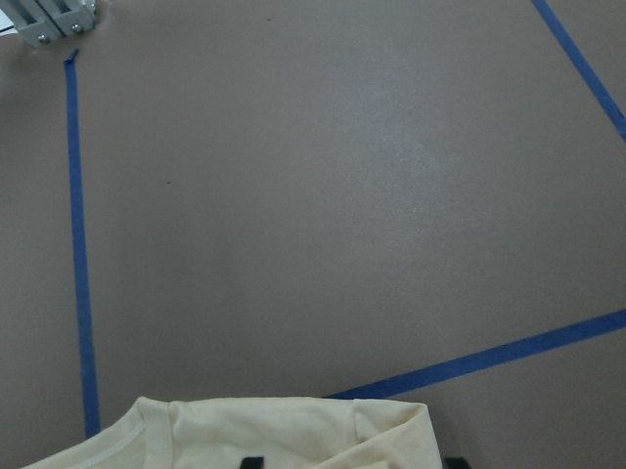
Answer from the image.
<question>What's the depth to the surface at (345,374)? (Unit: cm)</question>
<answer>27.5 cm</answer>
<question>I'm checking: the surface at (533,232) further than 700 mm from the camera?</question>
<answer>no</answer>
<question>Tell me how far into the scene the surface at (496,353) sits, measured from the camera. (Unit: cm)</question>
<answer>26.8 cm</answer>
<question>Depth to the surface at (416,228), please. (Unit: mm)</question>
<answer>305 mm</answer>
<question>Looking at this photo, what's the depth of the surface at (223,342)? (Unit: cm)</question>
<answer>29.3 cm</answer>
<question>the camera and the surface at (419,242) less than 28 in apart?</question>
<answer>yes</answer>
